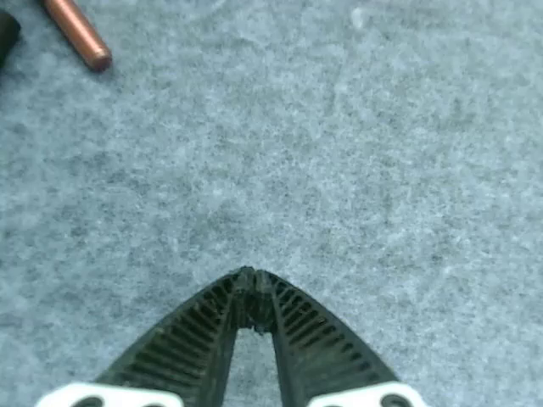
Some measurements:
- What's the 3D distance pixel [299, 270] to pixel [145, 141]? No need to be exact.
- 3 in
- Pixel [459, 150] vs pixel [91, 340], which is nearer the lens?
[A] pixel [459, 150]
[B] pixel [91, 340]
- [B]
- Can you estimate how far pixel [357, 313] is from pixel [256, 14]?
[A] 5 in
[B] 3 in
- [A]
